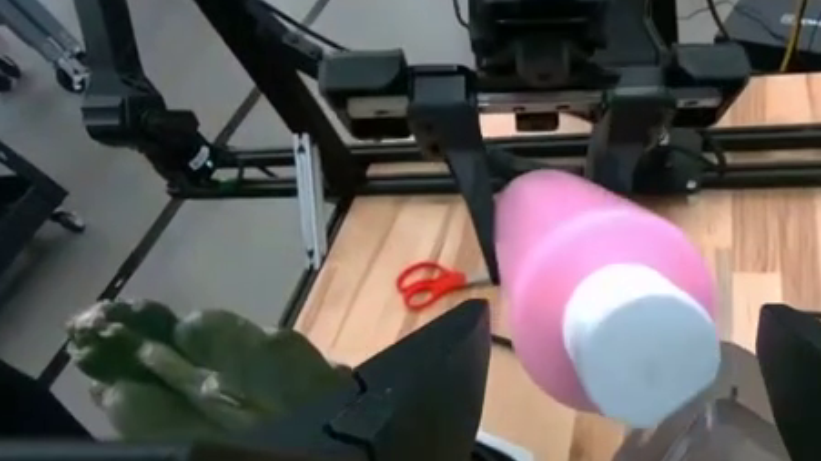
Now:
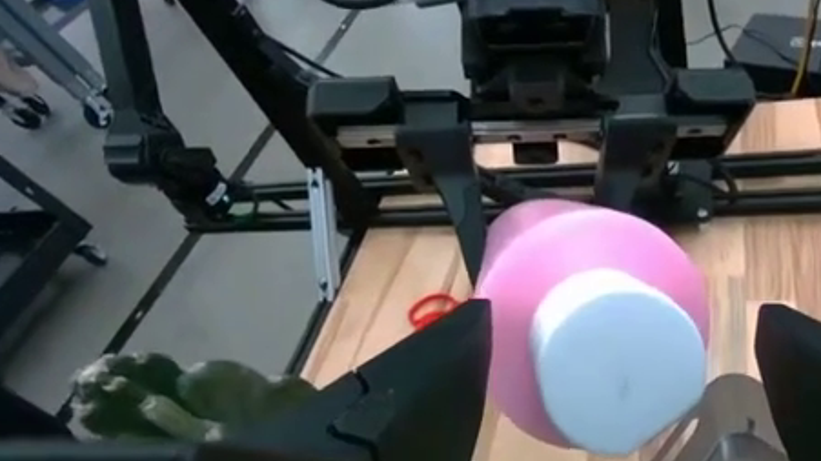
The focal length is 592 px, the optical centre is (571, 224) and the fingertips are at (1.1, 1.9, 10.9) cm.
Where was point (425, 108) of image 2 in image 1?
[433, 82]
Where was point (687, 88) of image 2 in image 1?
[686, 64]
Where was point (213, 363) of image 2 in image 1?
[210, 313]
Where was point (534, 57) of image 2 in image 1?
[540, 33]
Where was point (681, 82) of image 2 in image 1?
[680, 59]
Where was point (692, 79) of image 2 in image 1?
[691, 55]
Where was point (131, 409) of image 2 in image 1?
[128, 355]
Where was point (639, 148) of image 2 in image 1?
[641, 123]
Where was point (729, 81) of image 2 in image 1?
[725, 57]
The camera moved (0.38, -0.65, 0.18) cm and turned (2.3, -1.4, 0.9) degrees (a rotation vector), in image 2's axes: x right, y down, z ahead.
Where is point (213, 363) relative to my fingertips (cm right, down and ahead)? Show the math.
Same point in image 1: (210, 313)
Lens distortion: small
Without the rotation = (210, 313) rotated by (-2.3, 1.4, -0.9) degrees = (229, 342)
Disparity in y = 342 - 363 = -21 px
Pixels from centre = 342 - 224 = 118 px
Depth = (focal length × move down - pixels from centre × move ahead) / disparity = (592 × (-0.65) - 118 × 0.18) / (-21) = (-384.8 - 21.24) / (-21) = -406.04 / (-21) = 19.3 cm
Right of the camera = (x - centre x) × depth / focal length = (213 - 571) × 19.3 / 592 = -11.7 cm
Down from the camera = (y - centre y) × depth / focal length = (363 - 224) × 19.3 / 592 = 4.5 cm
Offset = (right, down, depth) - fingertips = (-11.7, 4.5, 19.3) - (1.1, 1.9, 10.9) = (-12.8, 2.6, 8.4) cm
Is that point where the fingertips would close? no
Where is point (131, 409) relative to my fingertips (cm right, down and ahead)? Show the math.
Same point in image 1: (128, 355)
Lens distortion: small
Without the rotation = (128, 355) rotated by (-2.3, 1.4, -0.9) degrees = (148, 384)
Disparity in y = 384 - 409 = -25 px
Pixels from centre = 384 - 224 = 160 px
Depth = (focal length × move down - pixels from centre × move ahead) / disparity = (592 × (-0.65) - 160 × 0.18) / (-25) = (-384.8 - 28.8) / (-25) = -413.6 / (-25) = 16.5 cm
Right of the camera ≈ -12.4 cm
Down from the camera ≈ 5.2 cm
Offset = (right, down, depth) - fingertips = (-12.4, 5.2, 16.5) - (1.1, 1.9, 10.9) = (-13.5, 3.3, 5.6) cm
Is that point where the fingertips would close? no
